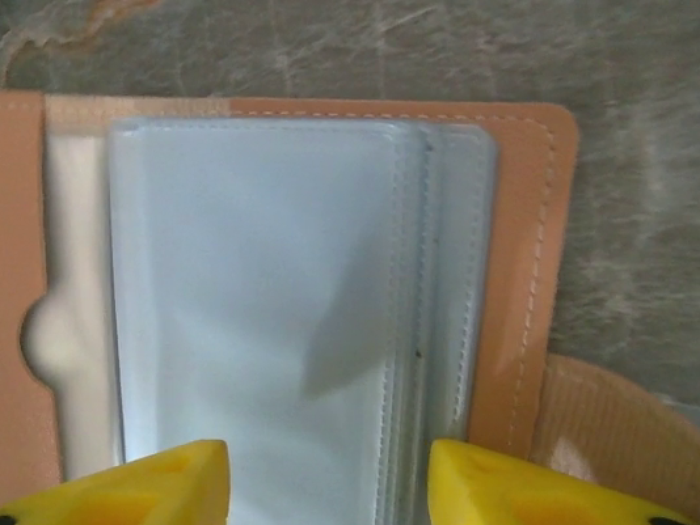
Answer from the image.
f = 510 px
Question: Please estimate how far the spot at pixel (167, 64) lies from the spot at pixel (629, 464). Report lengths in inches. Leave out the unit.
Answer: 4.4

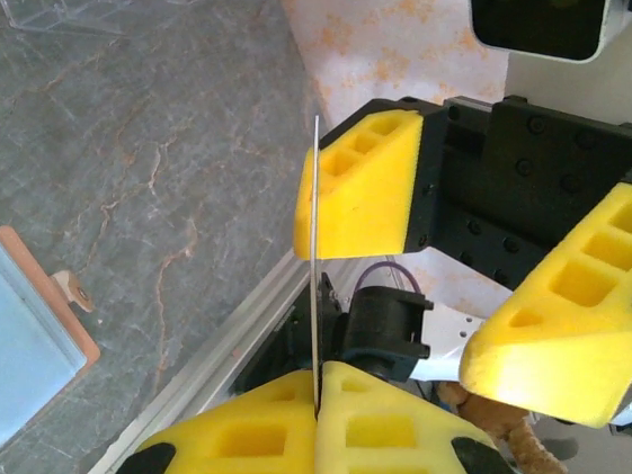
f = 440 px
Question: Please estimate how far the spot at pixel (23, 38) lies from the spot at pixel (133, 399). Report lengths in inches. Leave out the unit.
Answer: 10.3

